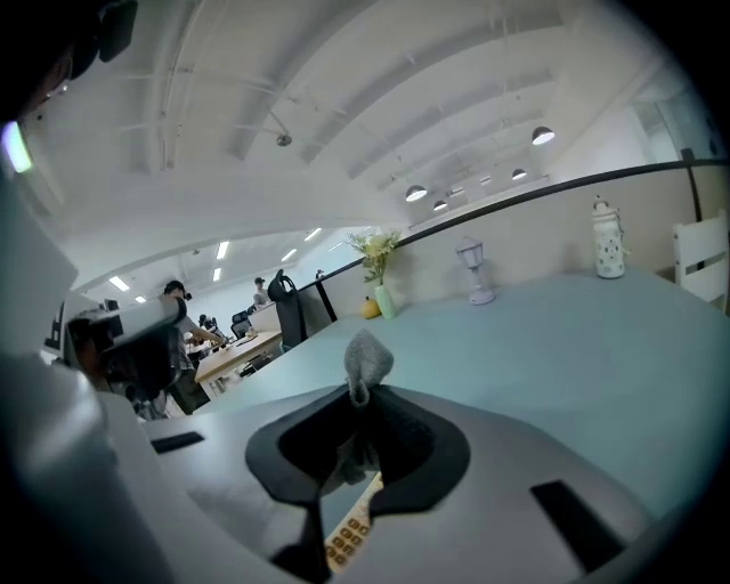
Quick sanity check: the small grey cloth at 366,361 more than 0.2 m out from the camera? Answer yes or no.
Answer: No
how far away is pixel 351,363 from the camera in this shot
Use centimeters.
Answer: 10 cm, roughly.
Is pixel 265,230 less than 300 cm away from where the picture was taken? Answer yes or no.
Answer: Yes
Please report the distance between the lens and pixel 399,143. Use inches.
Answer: That's 120 in.
